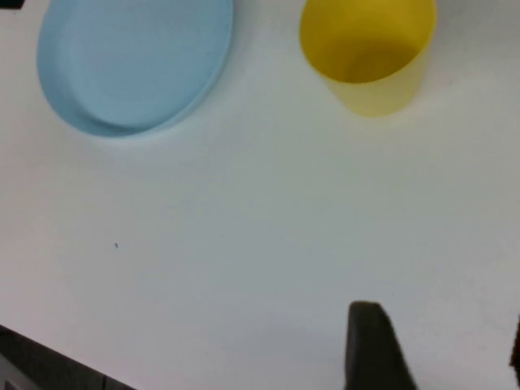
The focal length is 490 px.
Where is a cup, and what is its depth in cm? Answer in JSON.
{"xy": [367, 46], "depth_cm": 36.4}
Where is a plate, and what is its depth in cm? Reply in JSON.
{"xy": [127, 67], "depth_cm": 44.4}
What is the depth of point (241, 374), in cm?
37.0
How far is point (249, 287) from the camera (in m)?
0.378
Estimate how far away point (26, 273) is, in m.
0.451
